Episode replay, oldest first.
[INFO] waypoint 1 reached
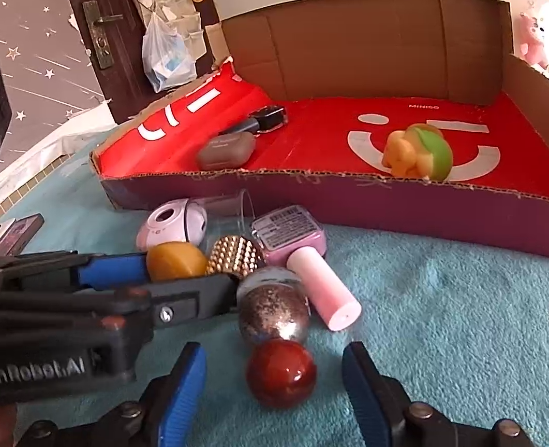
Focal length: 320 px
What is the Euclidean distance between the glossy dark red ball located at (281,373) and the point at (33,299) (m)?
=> 0.089
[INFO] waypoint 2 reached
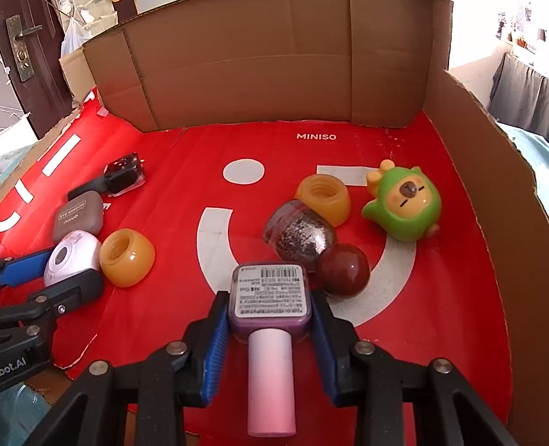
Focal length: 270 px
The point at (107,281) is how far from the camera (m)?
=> 0.145
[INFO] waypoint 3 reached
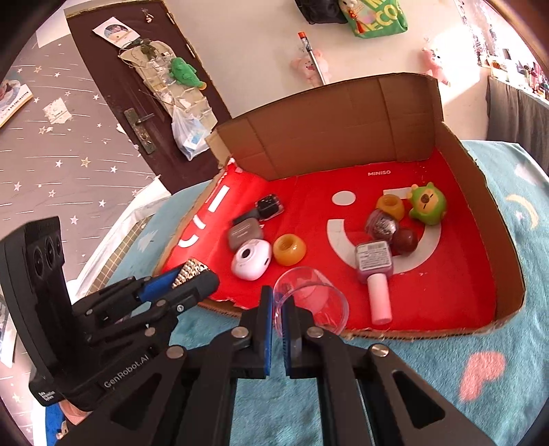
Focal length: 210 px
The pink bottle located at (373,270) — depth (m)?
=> 0.166
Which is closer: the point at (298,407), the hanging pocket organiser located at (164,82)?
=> point at (298,407)
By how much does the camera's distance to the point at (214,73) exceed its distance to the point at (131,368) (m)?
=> 0.998
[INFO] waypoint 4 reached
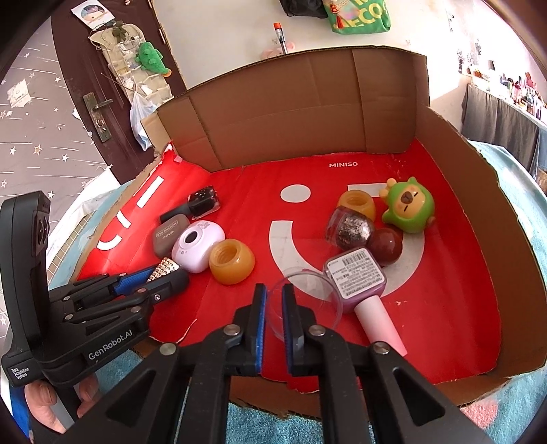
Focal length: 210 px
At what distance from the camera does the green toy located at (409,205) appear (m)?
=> 0.131
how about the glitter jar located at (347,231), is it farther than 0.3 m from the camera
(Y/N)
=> N
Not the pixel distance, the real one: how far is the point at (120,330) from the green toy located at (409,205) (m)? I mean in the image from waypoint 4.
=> 0.202
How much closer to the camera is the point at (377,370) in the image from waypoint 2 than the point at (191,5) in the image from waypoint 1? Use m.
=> 1.022
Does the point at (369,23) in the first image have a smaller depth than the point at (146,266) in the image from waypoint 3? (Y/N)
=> Y
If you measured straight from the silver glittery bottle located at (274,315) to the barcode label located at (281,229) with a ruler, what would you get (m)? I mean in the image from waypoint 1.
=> 0.064
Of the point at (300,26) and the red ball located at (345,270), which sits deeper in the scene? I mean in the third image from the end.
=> point at (300,26)
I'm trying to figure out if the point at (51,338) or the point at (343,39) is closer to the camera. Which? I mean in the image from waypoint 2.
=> point at (51,338)
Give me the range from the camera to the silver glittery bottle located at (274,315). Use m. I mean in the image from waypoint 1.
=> 0.110
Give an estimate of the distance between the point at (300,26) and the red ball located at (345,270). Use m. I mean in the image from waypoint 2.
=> 0.190
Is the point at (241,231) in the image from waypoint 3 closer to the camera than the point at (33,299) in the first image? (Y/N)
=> N
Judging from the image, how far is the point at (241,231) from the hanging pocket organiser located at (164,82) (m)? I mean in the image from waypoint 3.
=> 1.103
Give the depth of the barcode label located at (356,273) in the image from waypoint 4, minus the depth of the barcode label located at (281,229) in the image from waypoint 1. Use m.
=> -0.047
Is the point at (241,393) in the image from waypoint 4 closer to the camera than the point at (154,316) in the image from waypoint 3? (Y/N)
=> Y
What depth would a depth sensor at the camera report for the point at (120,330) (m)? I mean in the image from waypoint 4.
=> 0.081
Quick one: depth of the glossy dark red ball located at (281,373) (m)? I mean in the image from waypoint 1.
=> 0.097
